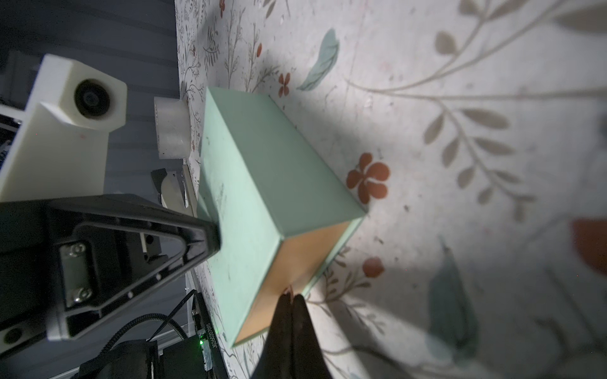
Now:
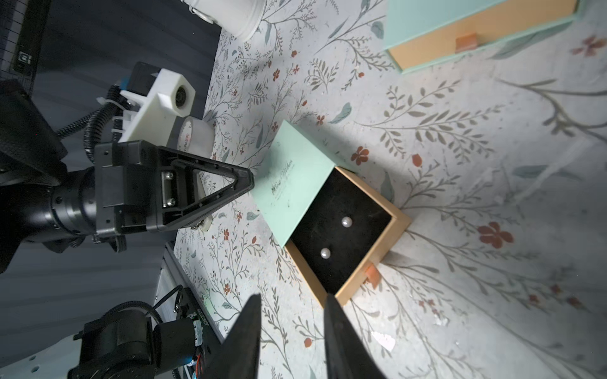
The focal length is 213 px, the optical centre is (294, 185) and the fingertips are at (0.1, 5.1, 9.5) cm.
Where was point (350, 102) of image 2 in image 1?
[334, 27]
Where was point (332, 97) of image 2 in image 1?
[298, 24]
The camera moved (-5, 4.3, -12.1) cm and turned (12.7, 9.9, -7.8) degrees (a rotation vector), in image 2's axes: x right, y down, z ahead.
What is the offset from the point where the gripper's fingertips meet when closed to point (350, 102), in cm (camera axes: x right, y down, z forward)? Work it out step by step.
Same point in image 1: (334, 27)
Lens distortion: small
Corrected for the turn = (334, 27) rotated by (-12.7, -9.9, 7.8) degrees = (309, 97)
Disparity in x = 309 − 350 = -41 px
Pixels from centre = 309 − 294 = 15 px
Depth = (focal length × move right − pixels from centre × move ahead) ÷ disparity = (213 × (-5) − 15 × (-12.1)) ÷ (-41) = (-1065 − (-181.5)) ÷ (-41) = -883.5 ÷ (-41) = 21.5 cm
Right of the camera ≈ 5.6 cm
Down from the camera ≈ -7.9 cm
From the fingertips = (right, down, depth) − fingertips = (5.6, -7.9, 21.5) − (0.1, 5.1, 9.5) = (5.5, -13.0, 12.0) cm
Would closing now pinch that exact spot? no
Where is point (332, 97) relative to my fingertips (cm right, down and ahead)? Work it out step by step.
Same point in image 1: (298, 24)
Lens distortion: small
Corrected for the turn = (298, 24) rotated by (-12.7, -9.9, 7.8) degrees = (279, 87)
Disparity in x = 279 − 332 = -53 px
Pixels from centre = 279 − 294 = -15 px
Depth = (focal length × move right − pixels from centre × move ahead) ÷ disparity = (213 × (-5) − (-15) × (-12.1)) ÷ (-53) = (-1065 − 181.5) ÷ (-53) = -1246.5 ÷ (-53) = 23.5 cm
Right of the camera ≈ 4.1 cm
Down from the camera ≈ -9.1 cm
From the fingertips = (right, down, depth) − fingertips = (4.1, -9.1, 23.5) − (0.1, 5.1, 9.5) = (4.0, -14.2, 14.0) cm
Would closing now pinch that exact spot? no
